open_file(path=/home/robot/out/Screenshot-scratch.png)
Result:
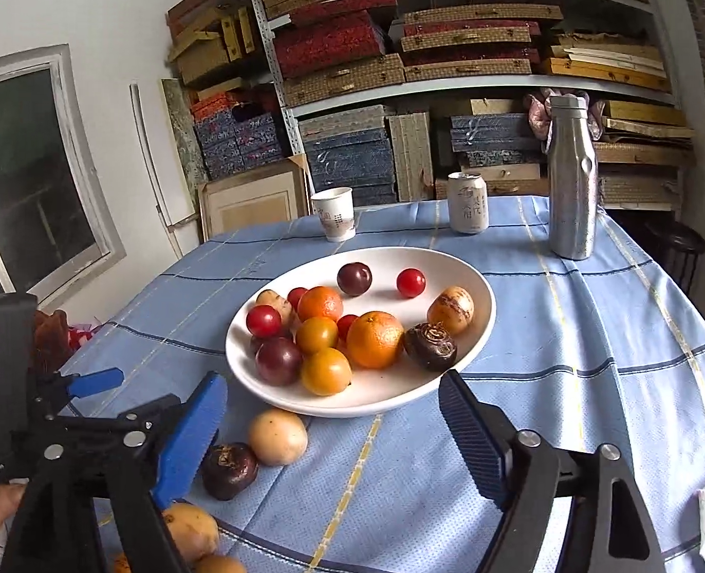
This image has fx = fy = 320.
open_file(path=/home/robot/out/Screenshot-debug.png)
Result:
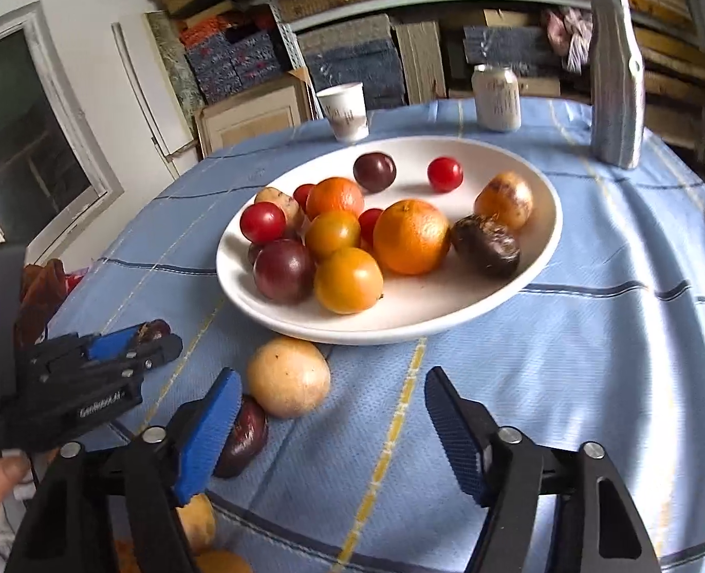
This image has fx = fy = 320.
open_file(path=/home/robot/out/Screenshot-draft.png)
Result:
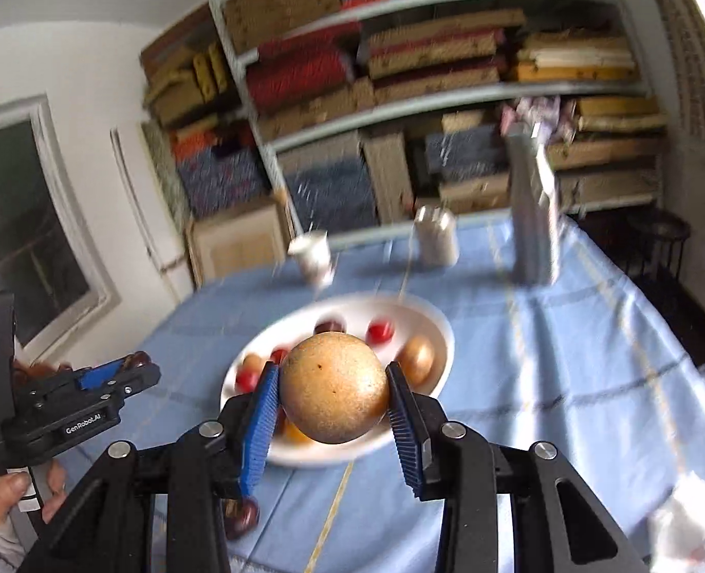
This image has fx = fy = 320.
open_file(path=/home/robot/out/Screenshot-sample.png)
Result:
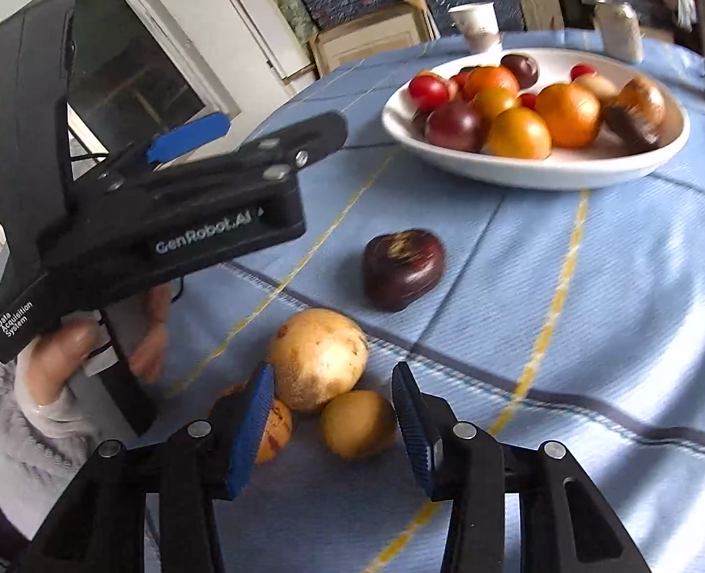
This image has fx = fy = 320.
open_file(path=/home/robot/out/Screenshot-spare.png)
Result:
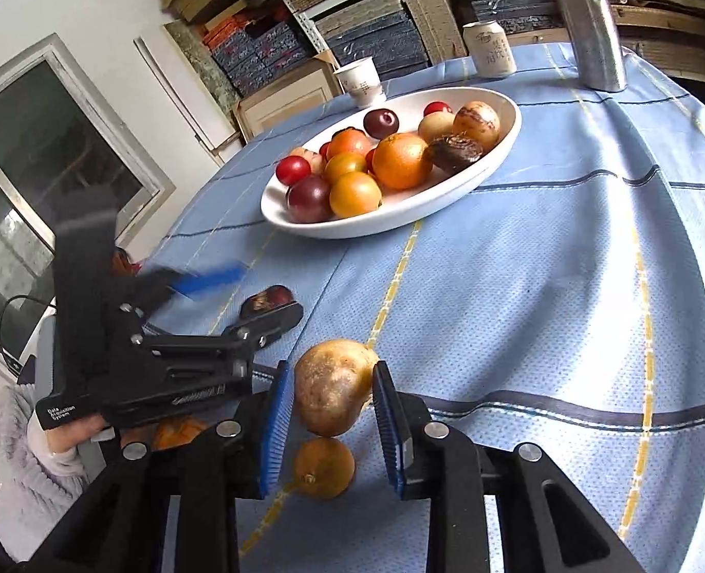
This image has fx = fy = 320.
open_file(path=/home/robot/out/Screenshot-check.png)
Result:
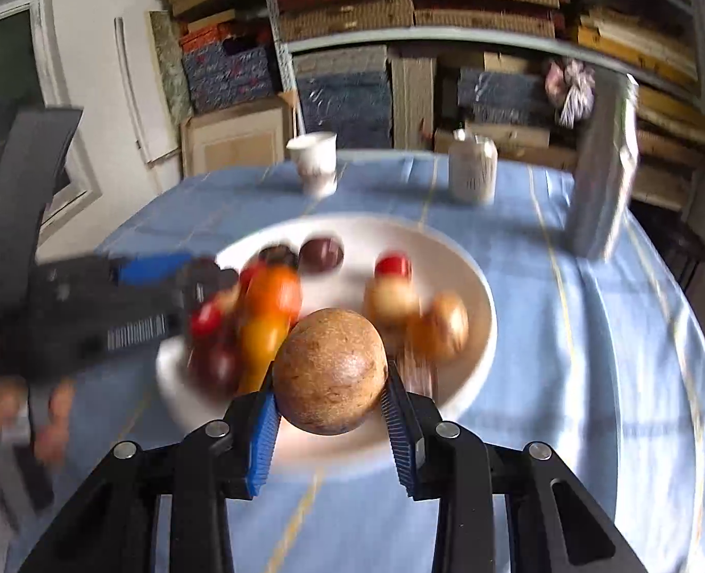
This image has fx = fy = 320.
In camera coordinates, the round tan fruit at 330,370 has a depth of 10.0 centimeters.
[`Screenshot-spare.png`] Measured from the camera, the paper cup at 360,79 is 44.3 centimeters away.
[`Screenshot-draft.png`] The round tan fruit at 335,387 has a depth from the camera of 10.5 centimeters.
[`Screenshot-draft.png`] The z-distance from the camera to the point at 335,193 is 141.6 centimeters.
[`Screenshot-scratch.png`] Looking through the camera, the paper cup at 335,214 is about 52.8 centimeters away.
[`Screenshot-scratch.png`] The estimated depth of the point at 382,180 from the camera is 136.0 centimeters.
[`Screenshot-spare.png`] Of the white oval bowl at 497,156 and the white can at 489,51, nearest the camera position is the white oval bowl.
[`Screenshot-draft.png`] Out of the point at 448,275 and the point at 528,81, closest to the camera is the point at 448,275.
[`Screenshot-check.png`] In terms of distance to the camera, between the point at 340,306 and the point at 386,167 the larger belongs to the point at 386,167.
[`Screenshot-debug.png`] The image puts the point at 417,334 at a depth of 13.2 centimeters.
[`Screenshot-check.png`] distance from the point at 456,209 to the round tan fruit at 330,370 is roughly 34.7 centimeters
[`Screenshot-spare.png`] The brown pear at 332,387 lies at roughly 12.0 centimeters from the camera.
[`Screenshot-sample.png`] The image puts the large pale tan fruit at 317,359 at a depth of 12.3 centimeters.
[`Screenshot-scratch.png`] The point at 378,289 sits 37.0 centimeters from the camera.
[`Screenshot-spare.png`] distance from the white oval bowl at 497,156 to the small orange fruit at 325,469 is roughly 19.7 centimeters
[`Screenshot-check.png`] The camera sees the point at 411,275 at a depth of 28.2 centimeters.
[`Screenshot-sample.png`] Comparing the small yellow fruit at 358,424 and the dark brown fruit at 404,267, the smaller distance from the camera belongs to the small yellow fruit.
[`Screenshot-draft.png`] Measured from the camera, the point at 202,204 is 163.5 centimeters away.
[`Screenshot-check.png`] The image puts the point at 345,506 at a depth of 14.9 centimeters.
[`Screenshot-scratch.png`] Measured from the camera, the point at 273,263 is 52.4 centimeters away.
